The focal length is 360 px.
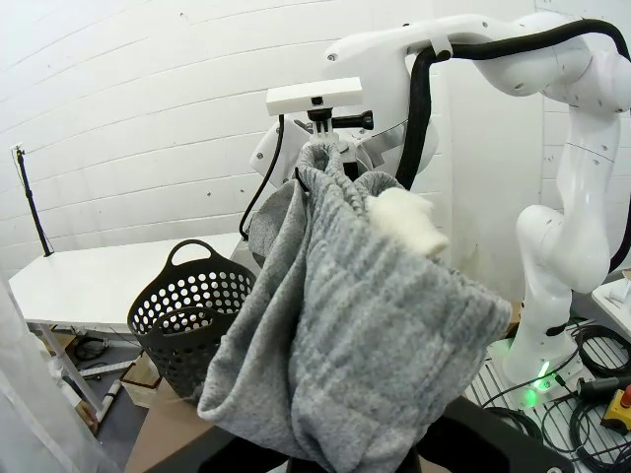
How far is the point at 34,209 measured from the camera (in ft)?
4.360

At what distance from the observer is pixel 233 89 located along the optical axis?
5.041 ft

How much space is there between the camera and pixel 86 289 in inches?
41.96

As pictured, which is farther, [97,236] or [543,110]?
[97,236]

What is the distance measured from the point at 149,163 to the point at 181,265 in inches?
45.76

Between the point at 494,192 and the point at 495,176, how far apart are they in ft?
0.272

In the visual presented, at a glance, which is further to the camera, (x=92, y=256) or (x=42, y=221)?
(x=42, y=221)

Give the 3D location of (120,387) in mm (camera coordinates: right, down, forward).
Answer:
(-1093, 835, 1693)

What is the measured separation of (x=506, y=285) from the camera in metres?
1.864

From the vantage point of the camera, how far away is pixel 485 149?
1581mm

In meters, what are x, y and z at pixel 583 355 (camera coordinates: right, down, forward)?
(0.692, 0.296, 0.697)

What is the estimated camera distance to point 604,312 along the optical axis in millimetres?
820

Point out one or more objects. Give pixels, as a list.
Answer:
- pants (366,334)

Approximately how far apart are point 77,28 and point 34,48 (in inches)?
12.86

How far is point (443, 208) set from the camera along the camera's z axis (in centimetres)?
169.9

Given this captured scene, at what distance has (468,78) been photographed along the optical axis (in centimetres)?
145.2

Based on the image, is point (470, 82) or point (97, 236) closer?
point (470, 82)

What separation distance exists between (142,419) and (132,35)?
6.256ft
